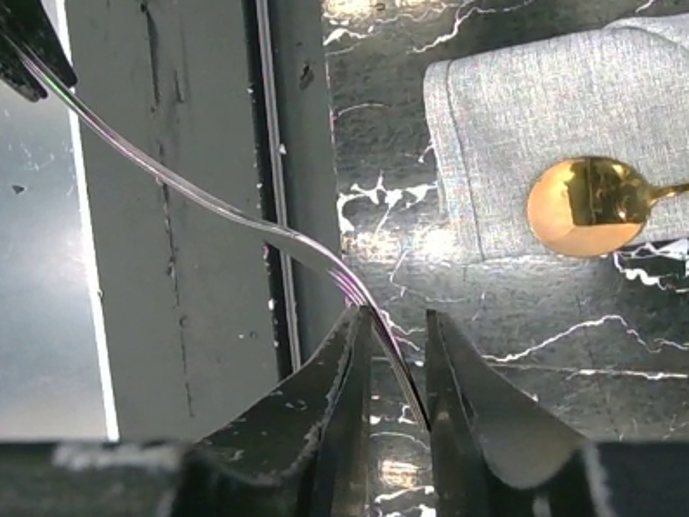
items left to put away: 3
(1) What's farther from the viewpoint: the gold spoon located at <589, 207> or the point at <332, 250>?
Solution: the point at <332, 250>
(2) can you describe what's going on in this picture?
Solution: a dark gripper at the bottom is around a long, curved, shiny strip that runs up to another dark gripper tip in the top left corner. on the right, a gold spoon rests on a grey cloth on a black surface with white veins, and there are plain grey surfaces on the left.
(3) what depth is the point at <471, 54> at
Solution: 29.6 cm
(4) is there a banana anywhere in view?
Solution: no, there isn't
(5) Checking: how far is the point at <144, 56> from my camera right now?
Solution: 37.6 cm
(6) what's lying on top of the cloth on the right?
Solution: a gold spoon
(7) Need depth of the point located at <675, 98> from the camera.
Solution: 23.8 cm
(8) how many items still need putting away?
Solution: there are 3 items left to put away.
